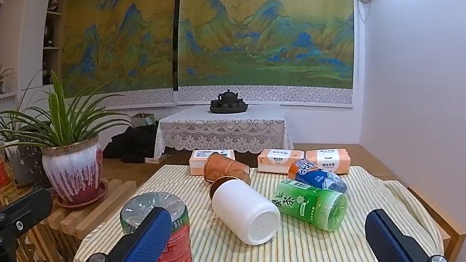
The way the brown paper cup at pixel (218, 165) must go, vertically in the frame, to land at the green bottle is down.
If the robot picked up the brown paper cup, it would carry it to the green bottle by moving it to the right in the frame.
